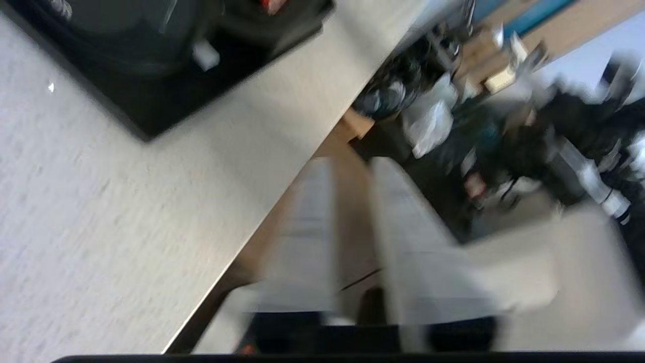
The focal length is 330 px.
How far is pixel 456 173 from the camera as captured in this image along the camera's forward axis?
64.3cm
